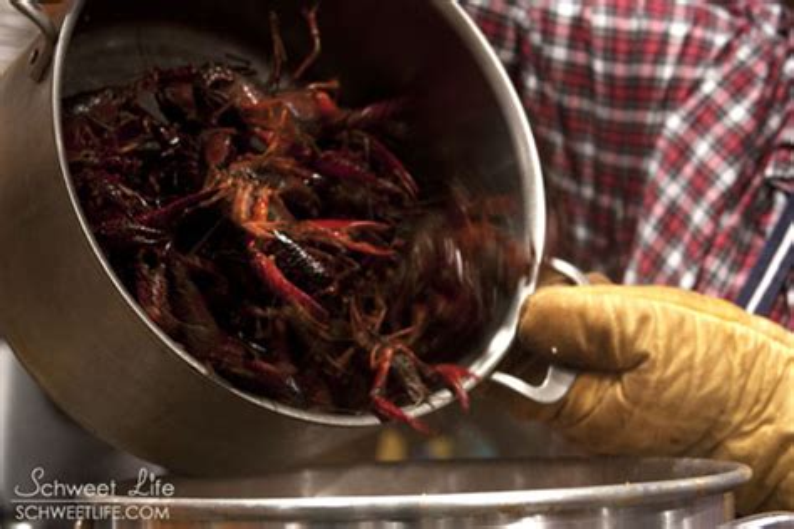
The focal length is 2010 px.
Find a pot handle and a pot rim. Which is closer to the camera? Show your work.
Pot handle: pixel (555, 372), depth ≈ 145.8 cm
Pot rim: pixel (456, 503), depth ≈ 112.0 cm
Depths: 112.0 < 145.8
Answer: pot rim
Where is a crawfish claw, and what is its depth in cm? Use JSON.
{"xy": [397, 414], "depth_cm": 133.0}
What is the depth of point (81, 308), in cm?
123.5
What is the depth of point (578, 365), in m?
1.463
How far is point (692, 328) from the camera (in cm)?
145.8
